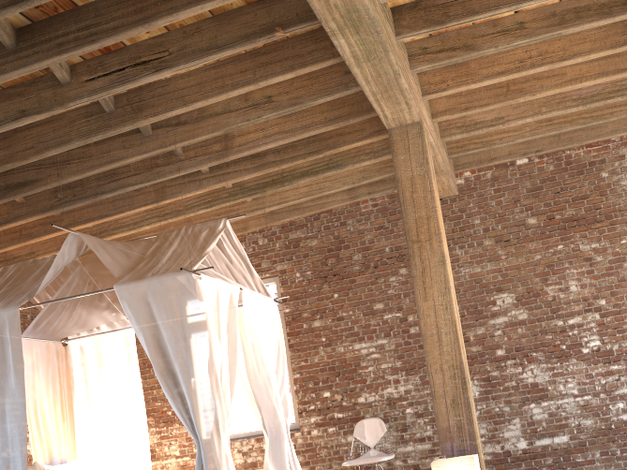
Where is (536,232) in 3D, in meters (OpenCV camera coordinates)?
(2.37, -0.02, 8.79)

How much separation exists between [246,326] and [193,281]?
42.3 inches

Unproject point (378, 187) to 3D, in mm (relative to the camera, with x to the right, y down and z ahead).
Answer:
(722, -521, 9325)

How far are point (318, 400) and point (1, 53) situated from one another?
525cm

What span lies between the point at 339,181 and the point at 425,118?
2.17m

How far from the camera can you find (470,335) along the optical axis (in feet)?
28.8

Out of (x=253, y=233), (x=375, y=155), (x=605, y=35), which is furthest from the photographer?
(x=253, y=233)

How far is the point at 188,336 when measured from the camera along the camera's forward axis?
589 centimetres

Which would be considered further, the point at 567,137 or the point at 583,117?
the point at 567,137

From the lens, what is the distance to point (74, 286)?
294 inches

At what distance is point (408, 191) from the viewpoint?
21.5ft

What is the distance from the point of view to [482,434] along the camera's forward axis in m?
8.55

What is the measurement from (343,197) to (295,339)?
1697 mm

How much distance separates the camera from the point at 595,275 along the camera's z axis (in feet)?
28.0

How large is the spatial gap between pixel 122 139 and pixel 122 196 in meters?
1.35

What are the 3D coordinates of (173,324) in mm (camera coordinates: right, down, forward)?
(-1001, 645, 5933)

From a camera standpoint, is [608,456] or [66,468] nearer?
[66,468]

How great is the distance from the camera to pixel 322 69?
6.55 metres

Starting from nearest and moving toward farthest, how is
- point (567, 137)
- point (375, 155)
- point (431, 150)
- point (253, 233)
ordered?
point (431, 150) → point (375, 155) → point (567, 137) → point (253, 233)

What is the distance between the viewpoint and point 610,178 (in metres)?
8.69

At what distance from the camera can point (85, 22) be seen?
5108mm

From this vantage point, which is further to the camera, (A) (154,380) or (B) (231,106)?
(A) (154,380)

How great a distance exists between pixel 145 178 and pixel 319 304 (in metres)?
2.73
